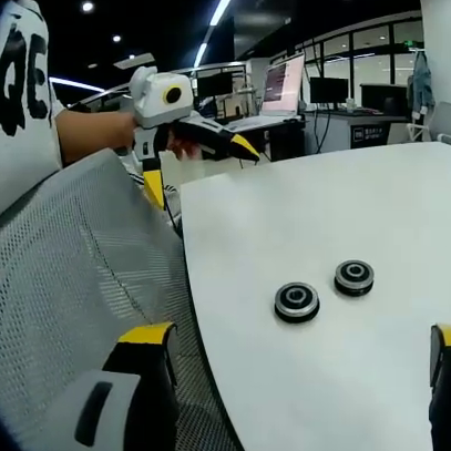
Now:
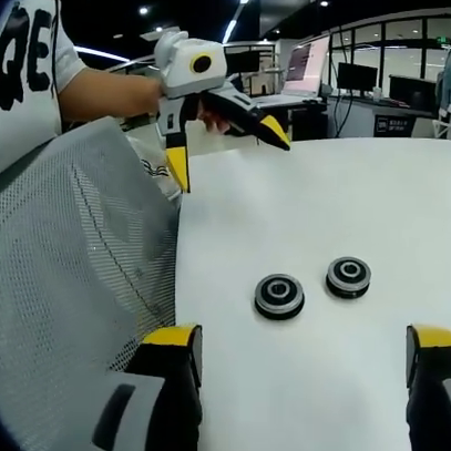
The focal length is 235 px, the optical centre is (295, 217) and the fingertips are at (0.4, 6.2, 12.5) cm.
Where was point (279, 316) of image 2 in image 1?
[298, 319]
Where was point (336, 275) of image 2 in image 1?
[343, 276]
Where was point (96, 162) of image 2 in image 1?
[102, 193]
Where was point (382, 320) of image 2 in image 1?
[391, 311]
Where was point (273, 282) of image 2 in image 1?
[290, 289]
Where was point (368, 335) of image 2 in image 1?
[381, 325]
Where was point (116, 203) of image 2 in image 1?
[124, 233]
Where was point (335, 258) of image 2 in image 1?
[340, 262]
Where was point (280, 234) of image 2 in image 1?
[284, 246]
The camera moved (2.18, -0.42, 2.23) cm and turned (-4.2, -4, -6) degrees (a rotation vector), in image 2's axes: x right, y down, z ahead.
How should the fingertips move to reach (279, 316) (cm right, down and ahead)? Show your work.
Same point in image 1: (298, 319)
Lens distortion: small
Corrected for the turn = (298, 319) rotated by (4.2, 4, 6) degrees = (305, 300)
Shift in x = 305 - 279 = 26 px
Pixels from centre = 305 - 295 = 10 px
Depth = (focal length × move right - pixels from centre × move ahead) / shift = (235 × 2.18 - 10 × 2.23) / 26 = (512.3 - 22.3) / 26 = 490 / 26 = 18.8 cm
Right of the camera ≈ -1.4 cm
Down from the camera ≈ 8.5 cm
Offset = (right, down, depth) - fingertips = (-1.4, 8.5, 18.8) - (0.4, 6.2, 12.5) = (-1.8, 2.3, 6.3) cm
Would closing now pinch that exact spot? no
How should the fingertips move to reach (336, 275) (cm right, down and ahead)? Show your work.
Same point in image 1: (343, 276)
Lens distortion: small
Corrected for the turn = (343, 276) rotated by (4.2, 4, 6) degrees = (354, 264)
Shift in x = 354 - 336 = 18 px
Pixels from centre = 354 - 295 = 59 px
Depth = (focal length × move right - pixels from centre × move ahead) / shift = (235 × 2.18 - 59 × 2.23) / 18 = (512.3 - 131.57) / 18 = 380.73 / 18 = 21.2 cm
Right of the camera ≈ 3.8 cm
Down from the camera ≈ 5.3 cm
Offset = (right, down, depth) - fingertips = (3.8, 5.3, 21.2) - (0.4, 6.2, 12.5) = (3.4, -0.9, 8.7) cm
Would closing now pinch that exact spot? no
